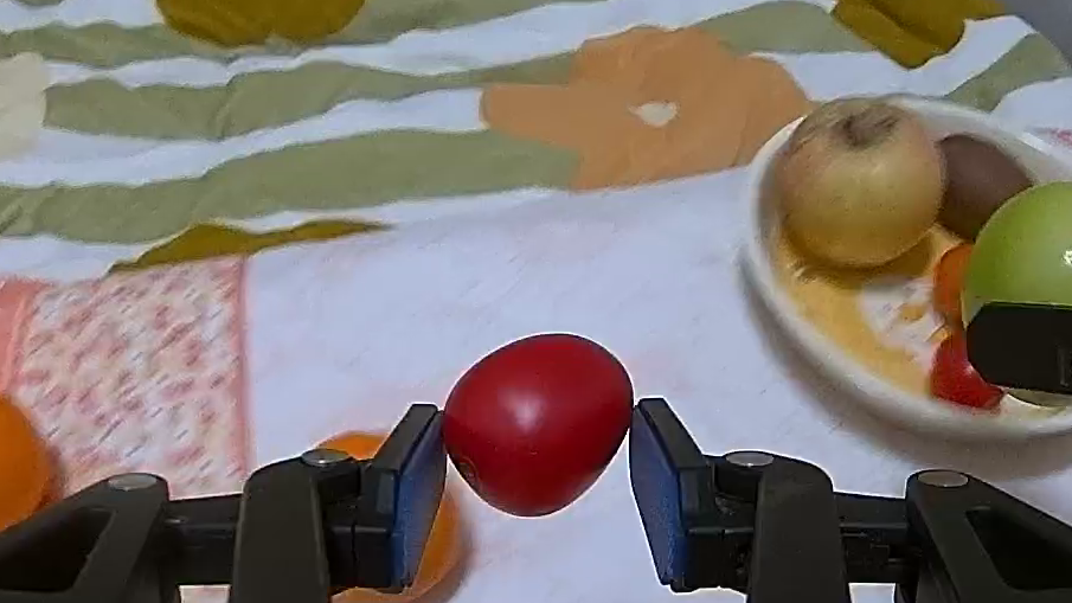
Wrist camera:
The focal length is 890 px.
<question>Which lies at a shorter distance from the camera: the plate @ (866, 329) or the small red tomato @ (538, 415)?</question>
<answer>Pretty sure it's the small red tomato.</answer>
